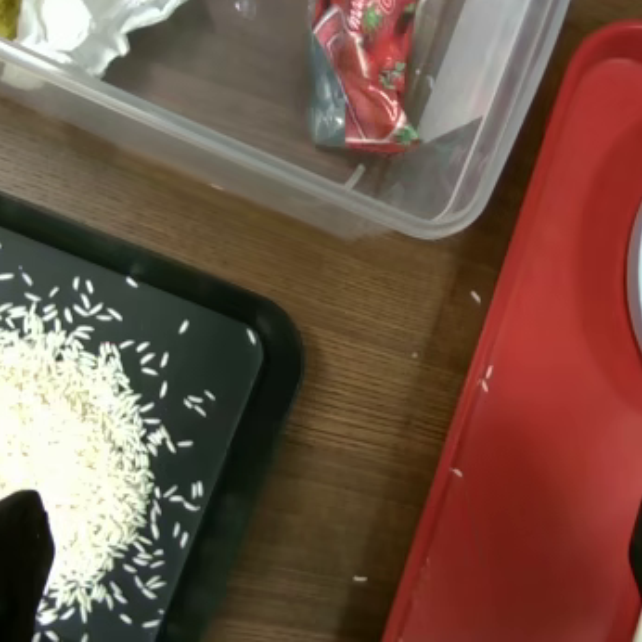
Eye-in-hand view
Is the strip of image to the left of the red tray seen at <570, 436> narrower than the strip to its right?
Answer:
no
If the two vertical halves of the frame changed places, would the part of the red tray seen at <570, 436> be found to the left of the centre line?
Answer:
yes
